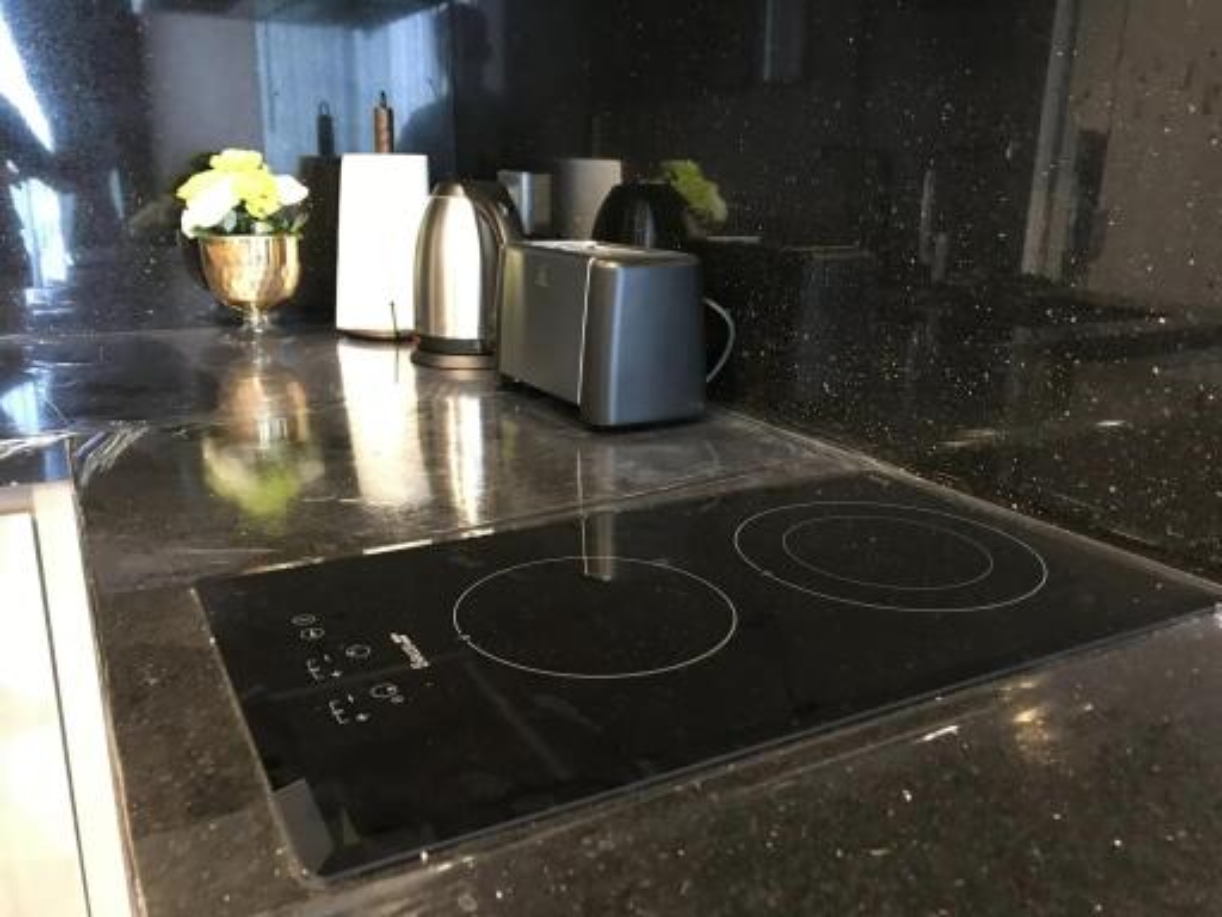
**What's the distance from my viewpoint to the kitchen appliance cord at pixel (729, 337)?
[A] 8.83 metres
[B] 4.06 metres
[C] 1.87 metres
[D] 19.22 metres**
[C]

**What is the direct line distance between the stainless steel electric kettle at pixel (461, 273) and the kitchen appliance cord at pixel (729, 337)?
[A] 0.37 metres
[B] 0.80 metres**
[A]

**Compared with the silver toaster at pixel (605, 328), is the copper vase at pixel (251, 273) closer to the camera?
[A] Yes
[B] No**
[B]

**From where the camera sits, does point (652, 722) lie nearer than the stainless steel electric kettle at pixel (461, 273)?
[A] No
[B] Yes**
[B]

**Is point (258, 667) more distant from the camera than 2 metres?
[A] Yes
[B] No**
[B]

